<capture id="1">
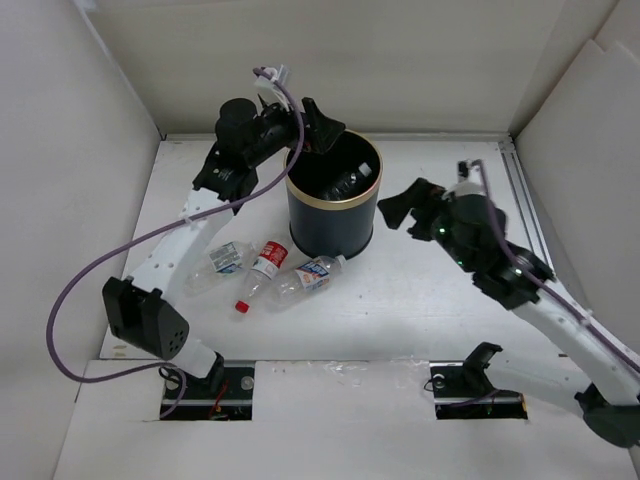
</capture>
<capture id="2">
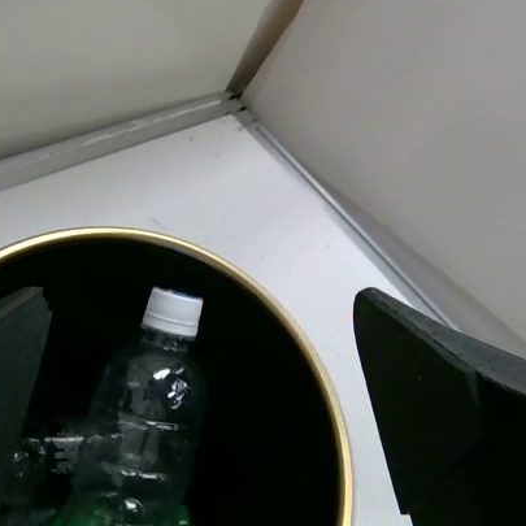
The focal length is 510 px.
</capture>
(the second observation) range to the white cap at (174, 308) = 291 mm
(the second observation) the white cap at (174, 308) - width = 32 mm
